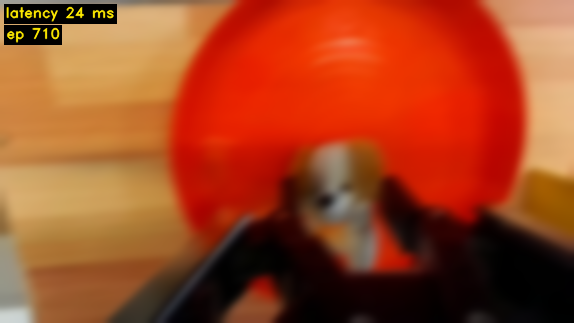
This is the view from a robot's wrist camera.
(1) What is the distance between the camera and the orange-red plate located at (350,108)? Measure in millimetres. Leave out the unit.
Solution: 182
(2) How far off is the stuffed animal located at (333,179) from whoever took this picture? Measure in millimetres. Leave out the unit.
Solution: 165
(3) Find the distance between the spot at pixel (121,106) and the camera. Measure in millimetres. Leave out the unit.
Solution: 173
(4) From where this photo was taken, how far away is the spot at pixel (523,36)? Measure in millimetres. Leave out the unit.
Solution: 179
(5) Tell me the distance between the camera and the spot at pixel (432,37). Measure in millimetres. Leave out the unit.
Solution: 170
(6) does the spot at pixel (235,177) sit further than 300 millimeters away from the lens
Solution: no
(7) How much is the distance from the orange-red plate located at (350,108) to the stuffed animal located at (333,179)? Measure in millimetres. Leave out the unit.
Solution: 43
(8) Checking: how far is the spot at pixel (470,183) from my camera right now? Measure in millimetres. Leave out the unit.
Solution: 190
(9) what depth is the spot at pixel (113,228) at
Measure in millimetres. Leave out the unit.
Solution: 190
